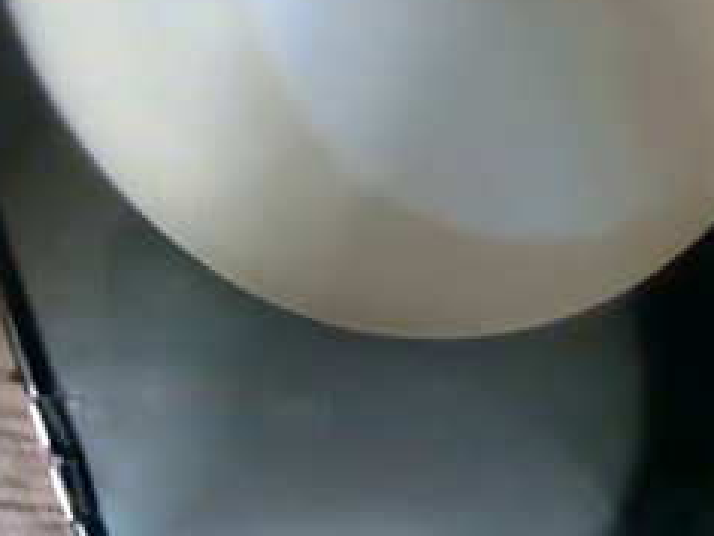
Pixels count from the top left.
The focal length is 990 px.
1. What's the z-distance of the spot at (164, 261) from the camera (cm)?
8.3
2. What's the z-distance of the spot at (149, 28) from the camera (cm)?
7.7
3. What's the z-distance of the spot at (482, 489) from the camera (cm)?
8.3
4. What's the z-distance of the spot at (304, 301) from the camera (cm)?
8.1
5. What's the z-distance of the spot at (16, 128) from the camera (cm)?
8.2
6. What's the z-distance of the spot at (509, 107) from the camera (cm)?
7.3
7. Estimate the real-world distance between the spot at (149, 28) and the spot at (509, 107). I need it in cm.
2.7
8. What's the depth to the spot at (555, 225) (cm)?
7.5
